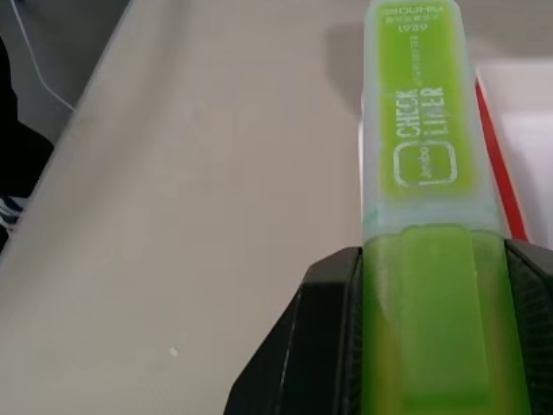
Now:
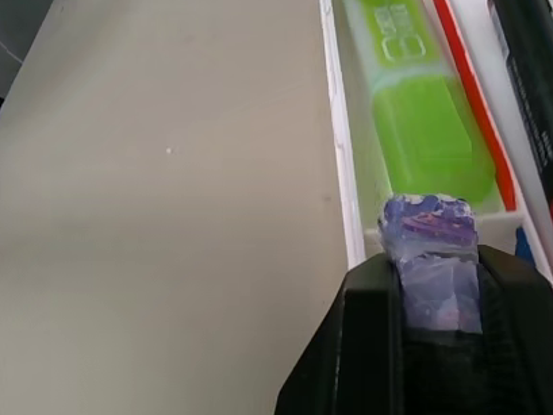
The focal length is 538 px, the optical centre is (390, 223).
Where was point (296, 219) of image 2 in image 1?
hidden
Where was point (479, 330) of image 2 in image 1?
on the gripper
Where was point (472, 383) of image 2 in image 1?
on the gripper
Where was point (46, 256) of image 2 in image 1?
[14, 379]
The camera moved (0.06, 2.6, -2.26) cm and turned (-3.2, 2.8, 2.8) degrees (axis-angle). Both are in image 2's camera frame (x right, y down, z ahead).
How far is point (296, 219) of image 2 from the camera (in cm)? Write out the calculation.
Match in image 1: hidden, so can't triangulate
Depth by eye ≈ 15.3 cm
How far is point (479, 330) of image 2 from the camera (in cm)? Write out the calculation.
Match in image 1: it moves with the camera, so can't triangulate
Depth by eye ≈ 7.7 cm
